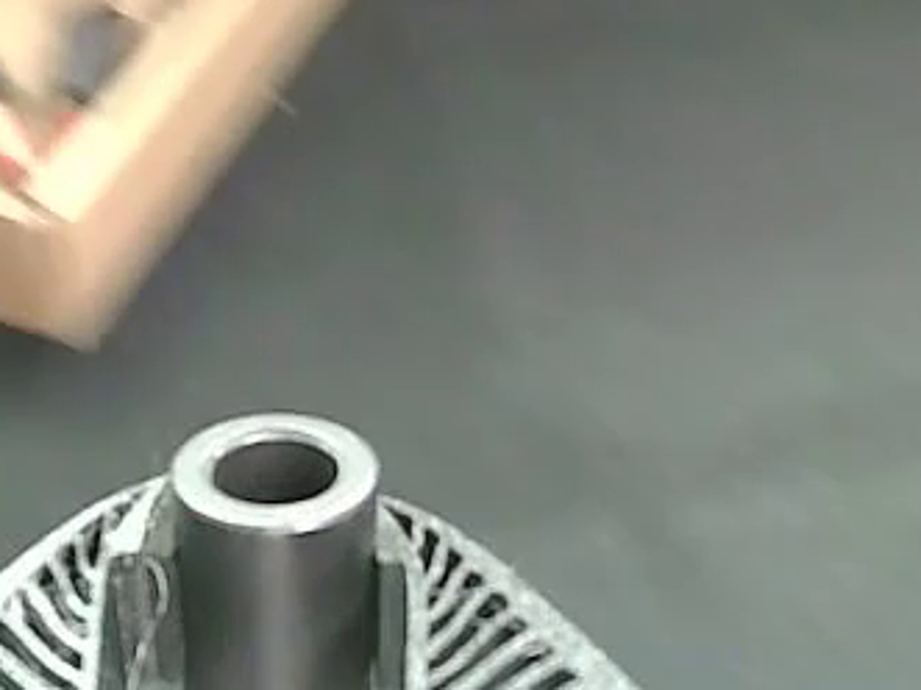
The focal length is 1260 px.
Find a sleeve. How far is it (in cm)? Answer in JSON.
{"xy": [274, 641], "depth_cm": 12.0}
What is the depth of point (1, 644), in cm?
10.5
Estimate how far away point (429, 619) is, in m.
0.112
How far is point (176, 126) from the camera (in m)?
0.294
